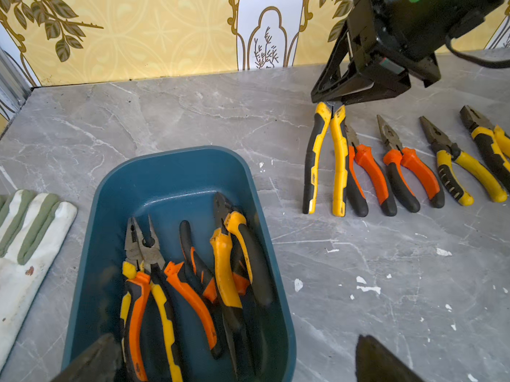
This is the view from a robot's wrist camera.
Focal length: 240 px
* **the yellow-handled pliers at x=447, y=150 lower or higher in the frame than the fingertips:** higher
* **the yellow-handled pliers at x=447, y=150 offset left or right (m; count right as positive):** 0.29
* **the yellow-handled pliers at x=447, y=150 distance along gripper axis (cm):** 27
